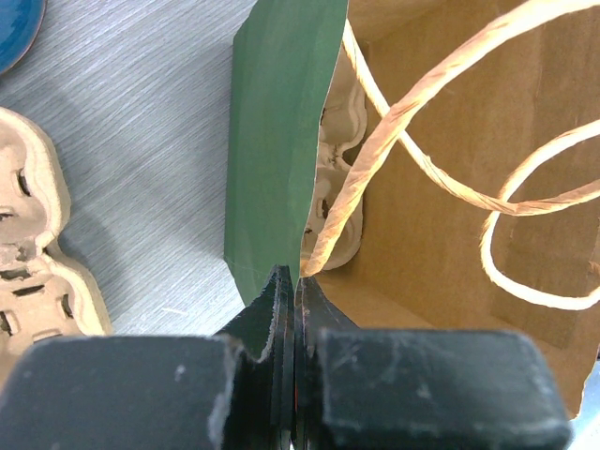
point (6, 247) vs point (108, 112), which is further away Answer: That would be point (108, 112).
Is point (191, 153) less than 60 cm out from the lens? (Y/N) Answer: Y
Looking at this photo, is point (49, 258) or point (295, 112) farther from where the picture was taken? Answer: The more distant is point (49, 258).
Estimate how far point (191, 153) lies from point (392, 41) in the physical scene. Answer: roughly 19.9 cm
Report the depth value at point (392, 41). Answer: 29.7 cm, roughly.
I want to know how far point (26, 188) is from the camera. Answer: I'd estimate 27.9 cm.
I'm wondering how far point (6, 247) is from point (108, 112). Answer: Close to 13.8 cm.
